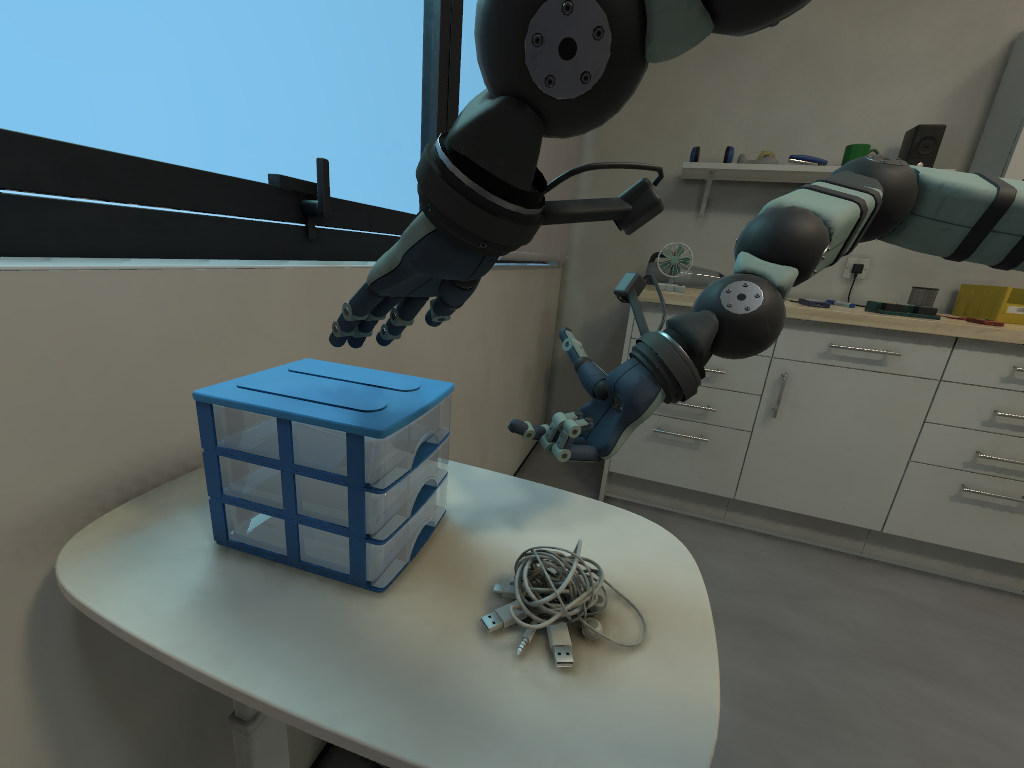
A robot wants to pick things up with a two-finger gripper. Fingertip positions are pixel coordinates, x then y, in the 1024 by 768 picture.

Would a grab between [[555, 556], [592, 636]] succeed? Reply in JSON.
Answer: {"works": true}

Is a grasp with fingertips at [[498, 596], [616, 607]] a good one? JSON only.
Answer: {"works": true}

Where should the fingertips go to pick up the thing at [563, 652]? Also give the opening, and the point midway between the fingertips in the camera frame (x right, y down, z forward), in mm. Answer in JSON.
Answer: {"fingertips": [[502, 589], [614, 597]], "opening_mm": 86, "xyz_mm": [36, 160, 331]}

